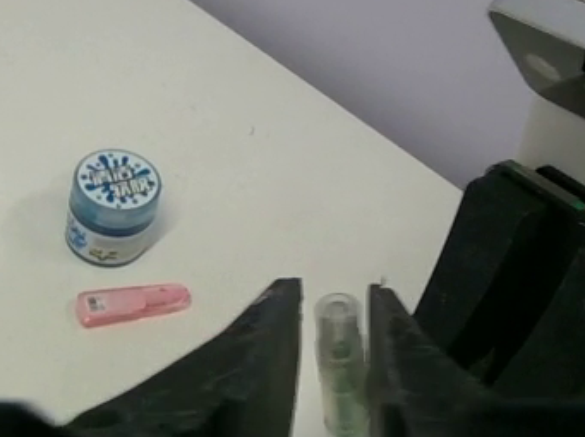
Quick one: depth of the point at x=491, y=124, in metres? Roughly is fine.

0.74 metres

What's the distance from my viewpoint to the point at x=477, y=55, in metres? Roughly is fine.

0.71 metres

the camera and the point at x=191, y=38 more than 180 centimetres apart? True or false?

false

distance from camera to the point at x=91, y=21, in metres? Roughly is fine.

0.74 metres

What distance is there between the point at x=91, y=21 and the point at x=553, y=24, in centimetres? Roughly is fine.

68 centimetres

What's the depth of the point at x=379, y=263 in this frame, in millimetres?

647 millimetres

